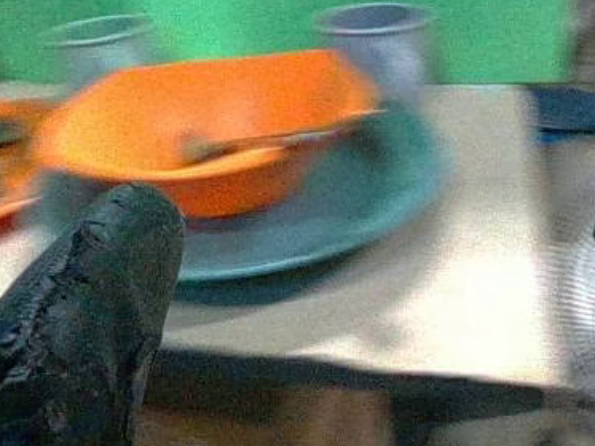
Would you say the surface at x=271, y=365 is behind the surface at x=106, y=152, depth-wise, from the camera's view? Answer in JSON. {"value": false}
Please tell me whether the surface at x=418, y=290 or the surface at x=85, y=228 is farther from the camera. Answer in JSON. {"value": "surface at x=418, y=290"}
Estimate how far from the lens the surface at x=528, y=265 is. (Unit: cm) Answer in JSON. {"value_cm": 32}
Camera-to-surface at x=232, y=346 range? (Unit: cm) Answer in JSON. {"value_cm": 29}
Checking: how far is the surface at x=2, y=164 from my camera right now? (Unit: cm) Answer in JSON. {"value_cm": 47}
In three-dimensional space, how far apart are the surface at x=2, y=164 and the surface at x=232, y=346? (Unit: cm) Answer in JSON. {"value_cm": 27}
